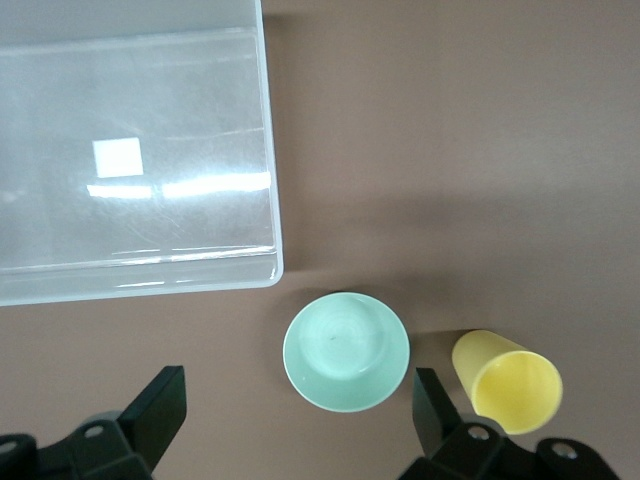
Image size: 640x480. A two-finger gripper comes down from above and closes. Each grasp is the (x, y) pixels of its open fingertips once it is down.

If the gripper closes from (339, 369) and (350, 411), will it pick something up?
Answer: Yes

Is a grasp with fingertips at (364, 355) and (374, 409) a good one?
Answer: Yes

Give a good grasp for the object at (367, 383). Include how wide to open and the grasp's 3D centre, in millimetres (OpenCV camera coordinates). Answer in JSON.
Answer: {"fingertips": [[380, 342], [413, 336]], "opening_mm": 34, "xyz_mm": [75, 97, 395]}

